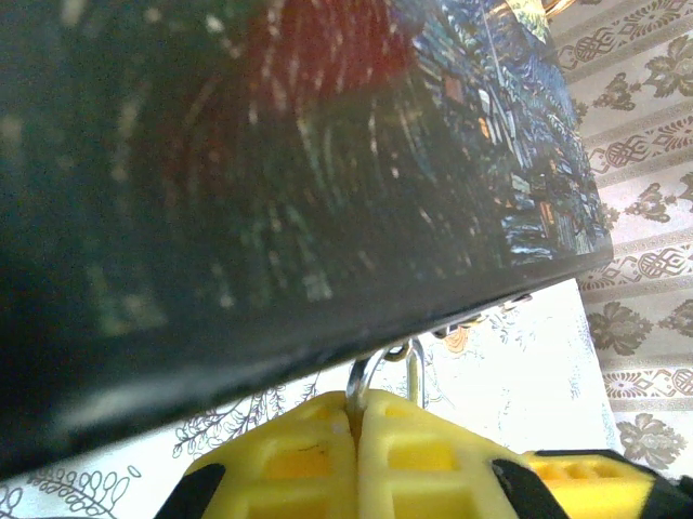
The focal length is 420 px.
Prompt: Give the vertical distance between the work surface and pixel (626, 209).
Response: Pixel (626, 209) is 2.6 in above the work surface.

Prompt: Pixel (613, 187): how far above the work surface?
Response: Relative to the work surface, the height of pixel (613, 187) is 2.3 in.

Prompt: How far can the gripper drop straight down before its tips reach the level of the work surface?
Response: The fingertips are 1.6 in off the work surface.

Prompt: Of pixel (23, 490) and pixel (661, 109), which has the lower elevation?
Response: The one that's lower is pixel (23, 490).

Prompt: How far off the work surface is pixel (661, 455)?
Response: Pixel (661, 455) is 1.1 in above the work surface.

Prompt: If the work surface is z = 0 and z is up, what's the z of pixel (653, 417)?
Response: Relative to the work surface, the height of pixel (653, 417) is 1.3 in.

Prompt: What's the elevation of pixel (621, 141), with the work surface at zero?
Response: Pixel (621, 141) is 3.2 in above the work surface.

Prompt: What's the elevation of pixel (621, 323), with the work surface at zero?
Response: Measured up from the work surface, pixel (621, 323) is at 1.1 in.

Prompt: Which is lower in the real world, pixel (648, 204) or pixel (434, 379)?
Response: Of pixel (648, 204) and pixel (434, 379), pixel (434, 379) is lower.

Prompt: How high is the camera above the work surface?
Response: The camera is 4.1 in above the work surface.

